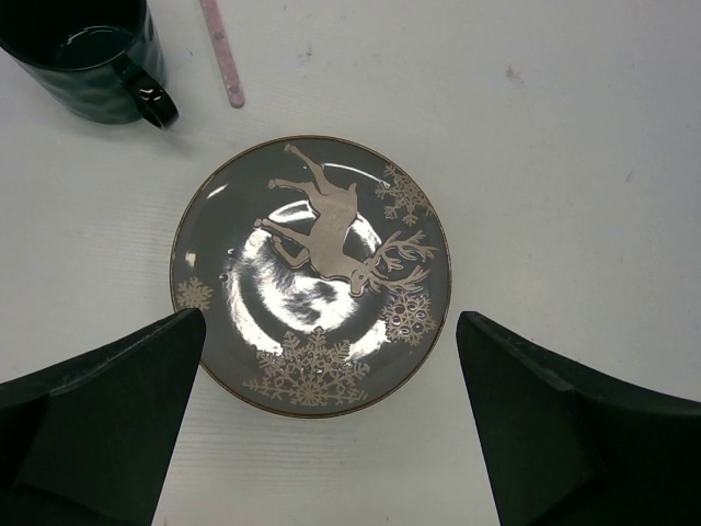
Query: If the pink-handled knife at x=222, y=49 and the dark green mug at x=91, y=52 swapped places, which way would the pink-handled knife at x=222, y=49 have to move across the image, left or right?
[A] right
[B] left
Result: B
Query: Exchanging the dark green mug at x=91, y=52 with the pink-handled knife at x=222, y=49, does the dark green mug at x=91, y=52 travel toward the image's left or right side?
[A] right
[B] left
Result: A
